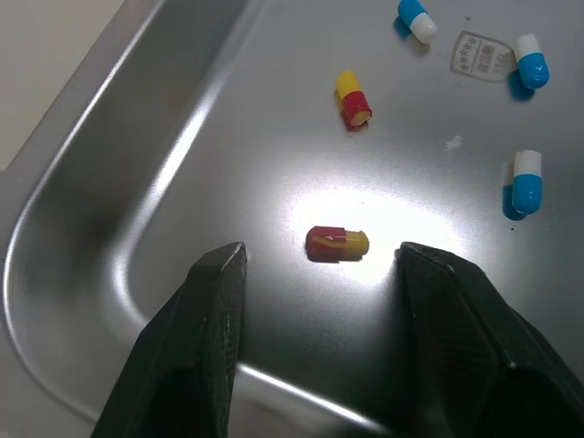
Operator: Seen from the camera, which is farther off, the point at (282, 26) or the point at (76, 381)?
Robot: point at (282, 26)
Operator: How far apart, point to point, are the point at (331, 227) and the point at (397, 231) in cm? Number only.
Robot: 2.1
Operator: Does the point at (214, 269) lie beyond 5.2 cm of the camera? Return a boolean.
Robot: true
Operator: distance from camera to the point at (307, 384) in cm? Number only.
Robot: 9.5
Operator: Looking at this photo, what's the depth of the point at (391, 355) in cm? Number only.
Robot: 9.7
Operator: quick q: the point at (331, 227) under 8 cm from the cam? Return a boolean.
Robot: false
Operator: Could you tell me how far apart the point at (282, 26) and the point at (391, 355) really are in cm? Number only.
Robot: 12.3
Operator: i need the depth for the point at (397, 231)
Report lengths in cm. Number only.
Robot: 11.0
